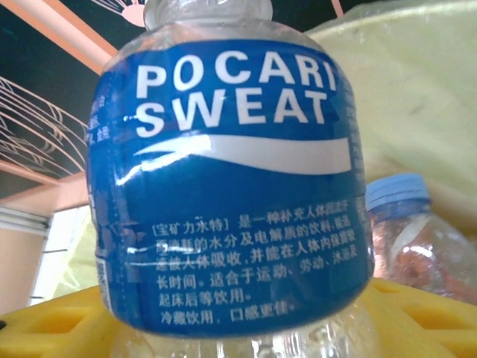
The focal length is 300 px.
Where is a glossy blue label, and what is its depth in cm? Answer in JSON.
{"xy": [226, 178], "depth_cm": 5.5}
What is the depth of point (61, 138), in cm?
41.8
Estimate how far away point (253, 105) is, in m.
0.06
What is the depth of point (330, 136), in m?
0.06
